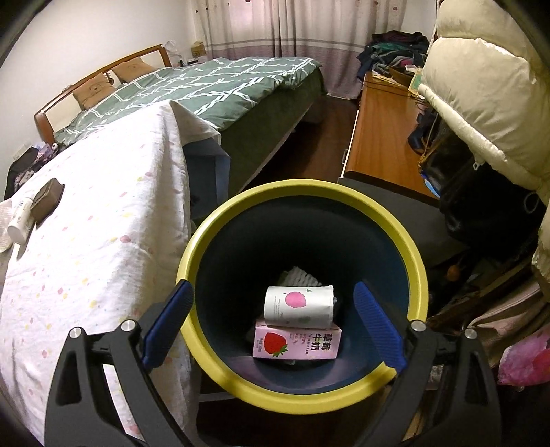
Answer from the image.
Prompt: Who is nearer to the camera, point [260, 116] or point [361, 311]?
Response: Point [361, 311].

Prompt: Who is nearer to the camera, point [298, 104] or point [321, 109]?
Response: Point [298, 104].

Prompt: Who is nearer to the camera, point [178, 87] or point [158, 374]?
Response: Point [158, 374].

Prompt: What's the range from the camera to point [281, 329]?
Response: 25.6 cm.

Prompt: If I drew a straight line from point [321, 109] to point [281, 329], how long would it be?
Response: 235.2 cm.

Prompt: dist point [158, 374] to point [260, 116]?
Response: 98.9 cm.

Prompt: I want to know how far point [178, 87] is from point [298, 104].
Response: 86.4 cm.

